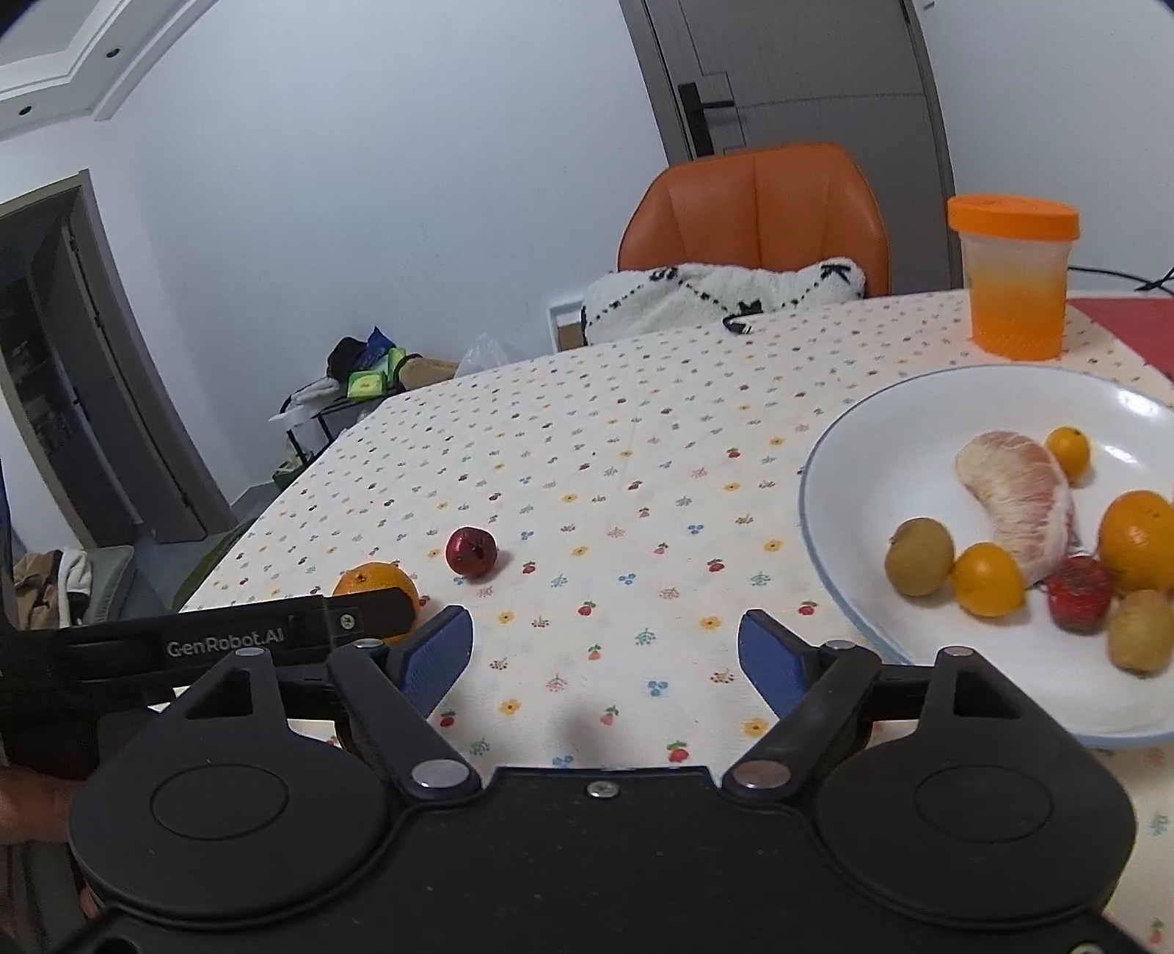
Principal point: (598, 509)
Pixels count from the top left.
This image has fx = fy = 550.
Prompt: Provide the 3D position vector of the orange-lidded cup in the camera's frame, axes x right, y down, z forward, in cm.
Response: (26.0, -15.2, 24.6)

